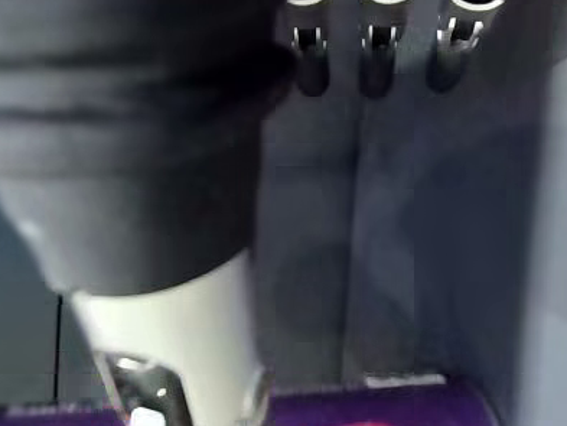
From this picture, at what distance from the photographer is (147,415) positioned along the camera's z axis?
0.270 feet

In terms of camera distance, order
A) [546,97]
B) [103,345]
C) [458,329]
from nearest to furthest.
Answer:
1. [103,345]
2. [546,97]
3. [458,329]

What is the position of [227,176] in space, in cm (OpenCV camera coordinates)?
(-0.8, -0.5, 6.3)

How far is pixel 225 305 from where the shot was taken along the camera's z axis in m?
0.074

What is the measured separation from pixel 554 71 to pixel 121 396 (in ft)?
0.548

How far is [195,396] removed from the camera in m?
0.080

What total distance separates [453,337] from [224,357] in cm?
17.4

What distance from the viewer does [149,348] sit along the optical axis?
74mm

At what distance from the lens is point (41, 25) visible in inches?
1.78

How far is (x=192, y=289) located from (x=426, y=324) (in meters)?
0.209

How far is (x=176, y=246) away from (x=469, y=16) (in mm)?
100

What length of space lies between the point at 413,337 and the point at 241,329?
212 millimetres

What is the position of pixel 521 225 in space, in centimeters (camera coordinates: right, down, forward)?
(9.6, 0.5, 17.1)

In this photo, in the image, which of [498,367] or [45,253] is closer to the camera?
[45,253]

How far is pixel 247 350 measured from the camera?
8.2 cm

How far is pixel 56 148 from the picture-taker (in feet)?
0.175

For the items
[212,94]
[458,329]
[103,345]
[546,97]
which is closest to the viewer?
[212,94]

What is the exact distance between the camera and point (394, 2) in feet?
0.386

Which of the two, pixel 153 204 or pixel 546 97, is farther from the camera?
pixel 546 97

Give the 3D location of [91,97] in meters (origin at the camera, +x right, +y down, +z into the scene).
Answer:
(-0.022, -0.013, 0.051)

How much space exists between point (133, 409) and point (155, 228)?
0.039m

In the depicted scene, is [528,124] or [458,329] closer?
[528,124]

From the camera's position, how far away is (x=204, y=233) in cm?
6.6
